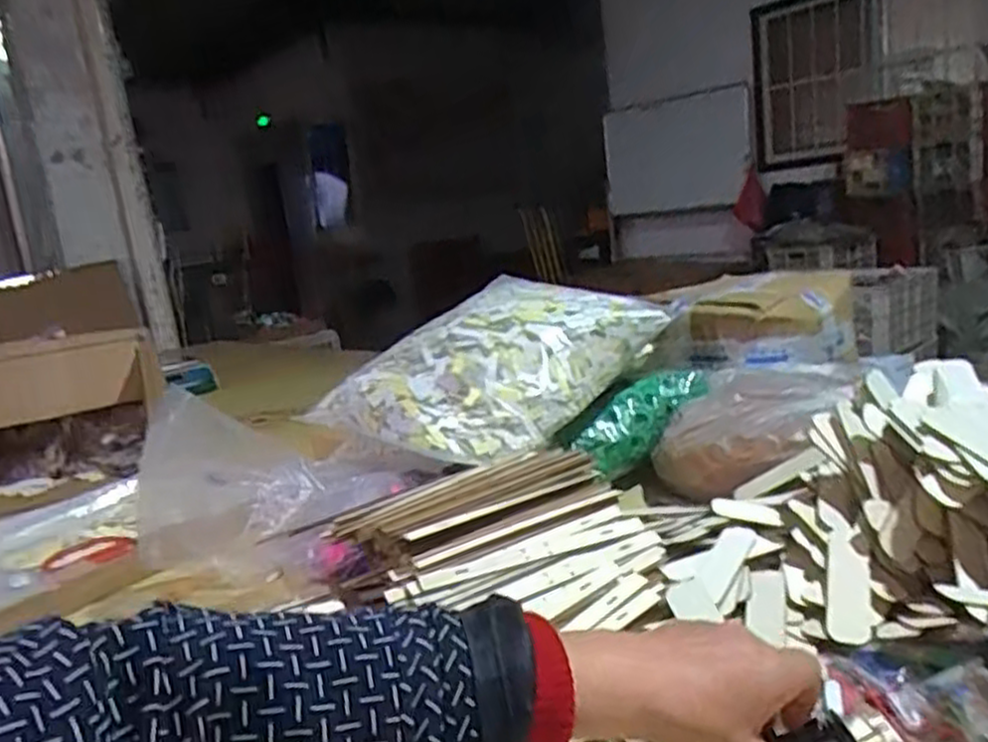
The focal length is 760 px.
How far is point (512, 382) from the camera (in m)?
0.804
